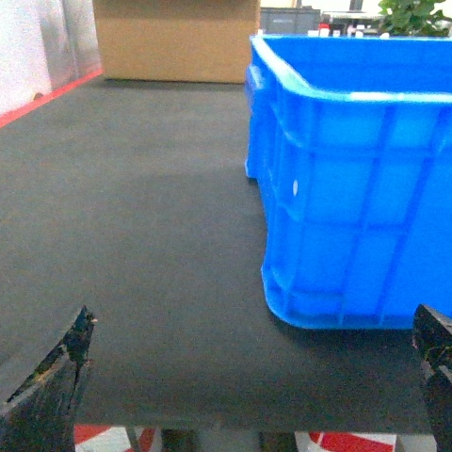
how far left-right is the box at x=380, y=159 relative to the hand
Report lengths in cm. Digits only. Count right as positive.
7.9
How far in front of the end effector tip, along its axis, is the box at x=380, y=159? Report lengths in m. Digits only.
0.126
